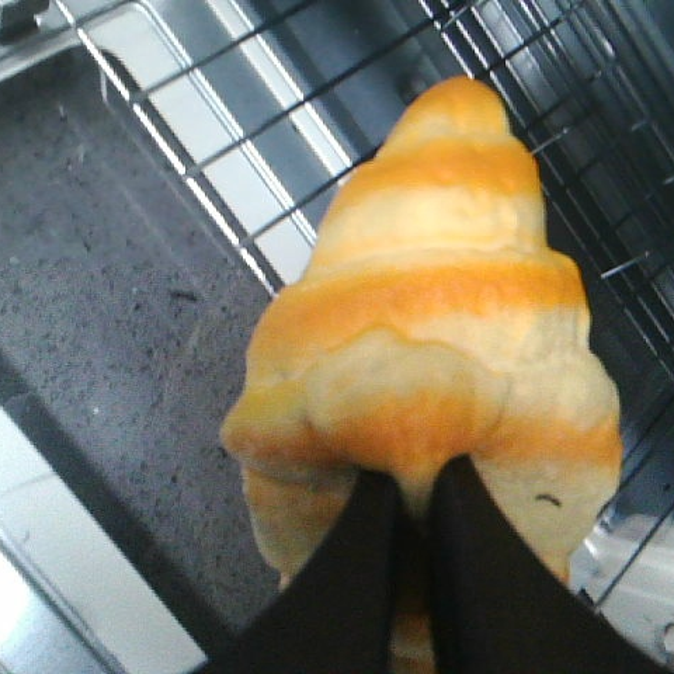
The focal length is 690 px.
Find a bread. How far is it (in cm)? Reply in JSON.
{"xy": [426, 343], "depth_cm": 11.0}
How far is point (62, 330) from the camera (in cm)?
23.3
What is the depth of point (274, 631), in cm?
6.8
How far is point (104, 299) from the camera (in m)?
0.240
